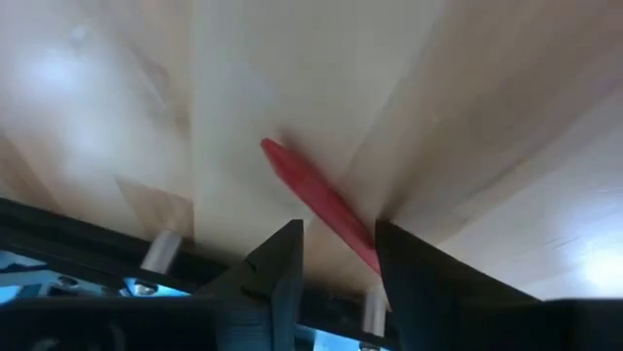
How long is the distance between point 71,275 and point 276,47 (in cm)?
15.2

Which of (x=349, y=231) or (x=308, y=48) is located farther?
(x=349, y=231)

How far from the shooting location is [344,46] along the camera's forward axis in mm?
63

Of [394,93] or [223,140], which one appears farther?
[223,140]

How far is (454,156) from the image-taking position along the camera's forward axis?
0.080m

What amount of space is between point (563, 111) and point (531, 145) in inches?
0.40

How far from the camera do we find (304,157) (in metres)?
0.090

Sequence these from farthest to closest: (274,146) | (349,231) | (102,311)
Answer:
(349,231)
(274,146)
(102,311)

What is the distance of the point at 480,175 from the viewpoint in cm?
8.3

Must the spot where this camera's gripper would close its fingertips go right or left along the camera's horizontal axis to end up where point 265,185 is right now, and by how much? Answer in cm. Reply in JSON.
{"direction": "left", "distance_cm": 2.6}

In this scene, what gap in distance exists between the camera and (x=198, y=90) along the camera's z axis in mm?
78

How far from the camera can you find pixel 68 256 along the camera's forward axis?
150mm

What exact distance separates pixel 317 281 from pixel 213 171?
8.5cm

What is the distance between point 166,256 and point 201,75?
9.7 cm

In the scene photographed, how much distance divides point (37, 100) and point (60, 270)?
94 mm

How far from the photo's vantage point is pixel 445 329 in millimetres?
64

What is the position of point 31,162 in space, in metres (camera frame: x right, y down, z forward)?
(-0.107, -0.006, 0.120)

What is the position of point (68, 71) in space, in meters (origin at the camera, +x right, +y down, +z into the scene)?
(-0.063, -0.027, 0.081)

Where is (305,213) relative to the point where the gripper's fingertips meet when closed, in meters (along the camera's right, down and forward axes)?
(-0.013, -0.006, 0.002)

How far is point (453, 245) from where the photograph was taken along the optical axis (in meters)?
0.111

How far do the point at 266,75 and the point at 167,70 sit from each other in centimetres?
2.4

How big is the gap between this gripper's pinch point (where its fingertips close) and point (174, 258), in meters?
0.083

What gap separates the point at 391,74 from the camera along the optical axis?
66 mm

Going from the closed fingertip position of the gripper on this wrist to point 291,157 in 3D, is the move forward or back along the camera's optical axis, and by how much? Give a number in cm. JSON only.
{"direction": "back", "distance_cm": 1.9}

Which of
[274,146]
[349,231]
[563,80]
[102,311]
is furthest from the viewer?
[349,231]

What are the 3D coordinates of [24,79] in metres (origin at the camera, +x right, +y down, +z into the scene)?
(-0.079, -0.027, 0.086)

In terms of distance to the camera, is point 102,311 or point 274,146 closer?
point 102,311
